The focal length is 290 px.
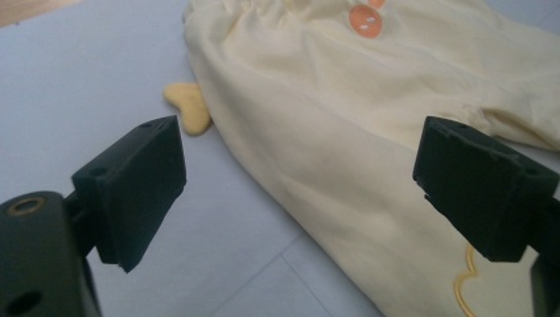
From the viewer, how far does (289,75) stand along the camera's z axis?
0.201 m

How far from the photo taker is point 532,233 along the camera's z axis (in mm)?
67

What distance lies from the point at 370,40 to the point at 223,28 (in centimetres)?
12.4

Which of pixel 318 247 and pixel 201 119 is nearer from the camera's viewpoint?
pixel 318 247

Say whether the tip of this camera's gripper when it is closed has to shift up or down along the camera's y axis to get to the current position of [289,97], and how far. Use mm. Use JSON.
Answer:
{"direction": "up", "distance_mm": 34}

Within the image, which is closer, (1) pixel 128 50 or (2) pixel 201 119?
(2) pixel 201 119

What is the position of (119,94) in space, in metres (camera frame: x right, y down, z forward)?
(-0.122, -0.049, 0.216)

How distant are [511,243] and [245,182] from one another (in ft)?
0.462

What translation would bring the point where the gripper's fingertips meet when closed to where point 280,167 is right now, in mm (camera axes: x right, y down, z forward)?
(-4, 9, 59)

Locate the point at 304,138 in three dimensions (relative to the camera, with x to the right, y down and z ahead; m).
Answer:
(0.014, -0.012, 0.166)

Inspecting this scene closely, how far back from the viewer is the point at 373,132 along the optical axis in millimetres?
176

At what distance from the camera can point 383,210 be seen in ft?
0.502

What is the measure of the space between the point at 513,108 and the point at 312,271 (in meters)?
0.178

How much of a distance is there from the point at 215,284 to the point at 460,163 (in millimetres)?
132

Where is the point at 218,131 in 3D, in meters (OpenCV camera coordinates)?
(-0.044, -0.019, 0.203)

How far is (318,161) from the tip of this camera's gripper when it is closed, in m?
0.059

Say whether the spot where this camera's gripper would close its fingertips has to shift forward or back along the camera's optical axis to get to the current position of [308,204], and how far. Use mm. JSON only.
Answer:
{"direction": "forward", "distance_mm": 53}

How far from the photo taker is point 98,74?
225mm

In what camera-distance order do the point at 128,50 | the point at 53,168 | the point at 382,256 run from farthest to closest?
the point at 128,50 > the point at 53,168 > the point at 382,256

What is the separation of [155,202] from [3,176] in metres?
0.168

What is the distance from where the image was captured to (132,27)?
257mm

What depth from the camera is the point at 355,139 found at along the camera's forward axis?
16.7cm

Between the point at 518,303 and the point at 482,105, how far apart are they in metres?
0.127

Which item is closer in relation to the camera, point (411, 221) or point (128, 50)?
point (411, 221)

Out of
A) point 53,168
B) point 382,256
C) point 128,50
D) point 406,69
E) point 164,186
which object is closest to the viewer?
point 164,186

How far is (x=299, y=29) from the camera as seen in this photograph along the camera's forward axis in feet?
0.743

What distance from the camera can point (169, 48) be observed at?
0.245 m
